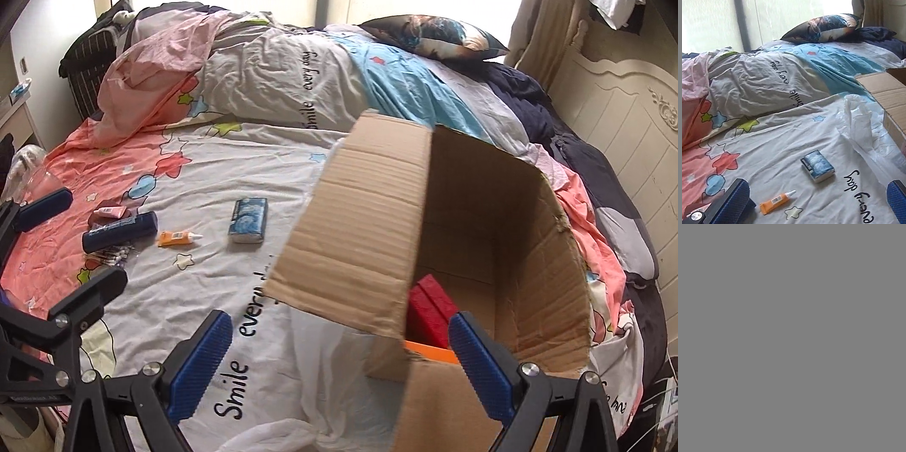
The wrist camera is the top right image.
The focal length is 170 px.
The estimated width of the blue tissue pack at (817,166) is 44 millimetres.
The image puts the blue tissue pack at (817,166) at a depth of 326 millimetres.
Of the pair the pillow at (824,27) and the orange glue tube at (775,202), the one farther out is the pillow.
